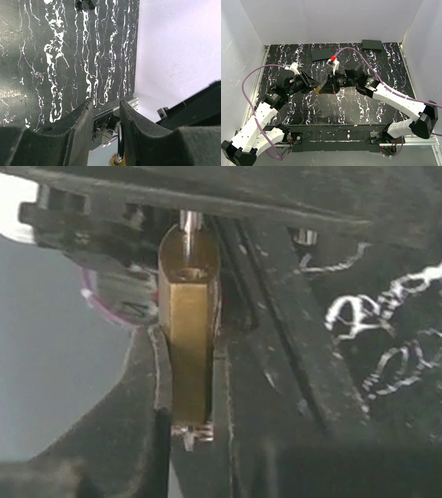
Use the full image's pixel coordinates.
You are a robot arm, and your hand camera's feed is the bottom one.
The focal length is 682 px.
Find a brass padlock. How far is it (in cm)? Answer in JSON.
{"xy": [188, 306], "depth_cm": 12.7}
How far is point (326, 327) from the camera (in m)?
0.44
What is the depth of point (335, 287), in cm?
44.3
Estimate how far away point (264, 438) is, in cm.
8.4
